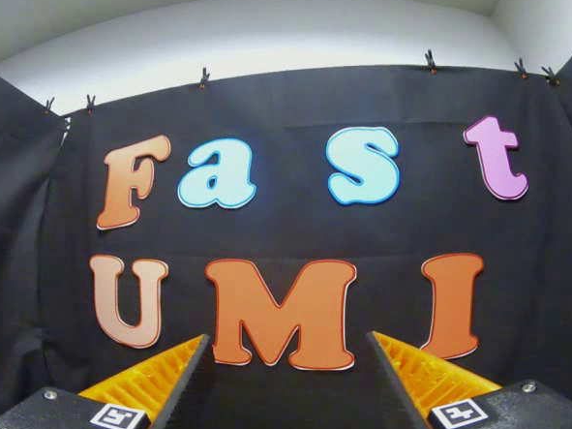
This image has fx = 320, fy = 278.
- distance from camera to the surface at (x=223, y=175), in cm? Roughly is fine. Digits only.
= 82
- What's the as-the-crow-flies distance from the surface at (x=339, y=346) to the surface at (x=396, y=325), in cm? Roughly is fine. Digits only.
= 14
- What is the direct line distance between the surface at (x=223, y=175) and the surface at (x=482, y=198), in cm? Roughly is fine. Digits only.
= 68
- Need depth of the surface at (x=339, y=346) from the camera. (in cm) Roughly is fine. Digits only.
= 65
- Work out how far the surface at (x=352, y=368) is from the camera's viewpoint. (in cm) Roughly is fine. Digits only.
= 63
